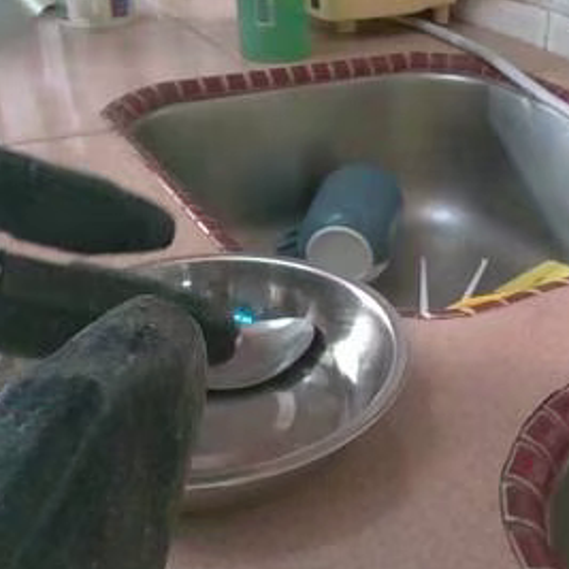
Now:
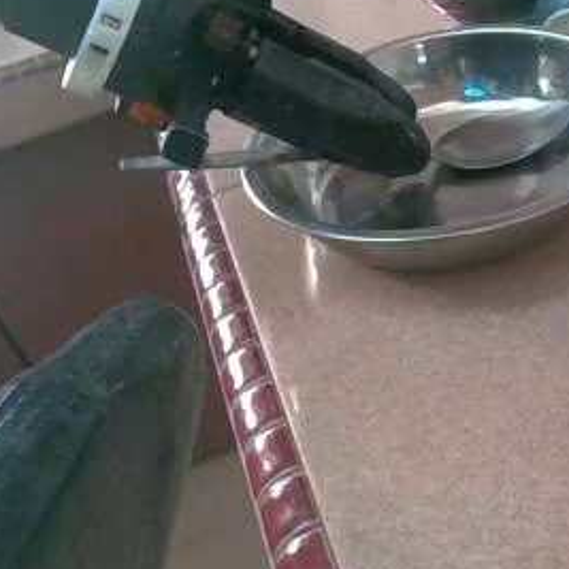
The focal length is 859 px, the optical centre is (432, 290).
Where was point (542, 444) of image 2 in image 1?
out of view
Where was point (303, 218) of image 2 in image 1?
hidden
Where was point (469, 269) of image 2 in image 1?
[205, 531]
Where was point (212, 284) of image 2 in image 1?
out of view
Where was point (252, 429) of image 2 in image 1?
out of view
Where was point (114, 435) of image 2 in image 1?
on the gripper
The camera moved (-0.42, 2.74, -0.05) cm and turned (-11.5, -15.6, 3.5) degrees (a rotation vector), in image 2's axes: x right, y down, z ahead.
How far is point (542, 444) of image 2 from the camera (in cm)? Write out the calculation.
In image 1: out of view, so can't triangulate
Estimated depth ≈ 21.7 cm
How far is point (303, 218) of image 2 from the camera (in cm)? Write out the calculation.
In image 1: hidden, so can't triangulate
Estimated depth ≈ 28.5 cm
